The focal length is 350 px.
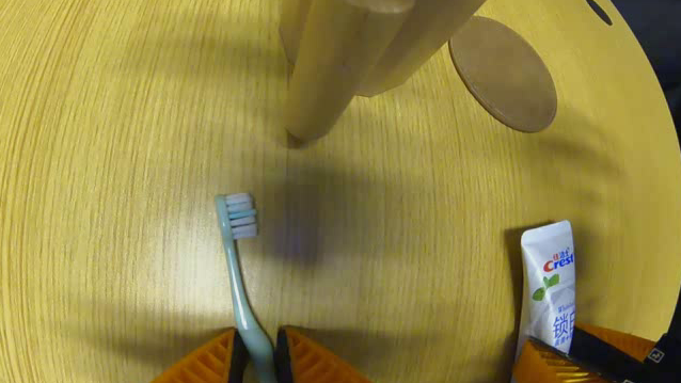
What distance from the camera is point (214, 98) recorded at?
0.16 m

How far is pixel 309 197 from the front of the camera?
0.16 m

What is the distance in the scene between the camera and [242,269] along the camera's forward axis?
0.15 metres

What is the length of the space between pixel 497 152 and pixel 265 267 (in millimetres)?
157

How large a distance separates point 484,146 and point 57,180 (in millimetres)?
241

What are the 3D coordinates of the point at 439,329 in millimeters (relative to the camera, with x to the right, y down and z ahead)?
(59, 85, 172)

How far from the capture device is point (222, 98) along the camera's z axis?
0.16 metres

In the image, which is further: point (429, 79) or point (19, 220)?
point (429, 79)

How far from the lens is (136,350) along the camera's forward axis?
0.415 ft

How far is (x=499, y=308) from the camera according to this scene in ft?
0.60

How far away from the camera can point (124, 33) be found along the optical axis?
15.2 centimetres

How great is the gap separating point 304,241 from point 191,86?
0.11 metres

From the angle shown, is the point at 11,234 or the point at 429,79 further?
the point at 429,79

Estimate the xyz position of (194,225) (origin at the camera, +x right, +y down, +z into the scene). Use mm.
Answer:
(-66, 18, 146)

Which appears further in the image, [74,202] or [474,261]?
[474,261]

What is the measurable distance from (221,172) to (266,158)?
2.3cm

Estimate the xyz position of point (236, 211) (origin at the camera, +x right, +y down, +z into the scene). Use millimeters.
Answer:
(-47, 10, 149)

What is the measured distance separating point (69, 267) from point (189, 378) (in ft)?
0.30

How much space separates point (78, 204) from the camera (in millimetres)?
131

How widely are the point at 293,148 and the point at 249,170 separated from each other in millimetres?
25

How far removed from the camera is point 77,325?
12.0cm
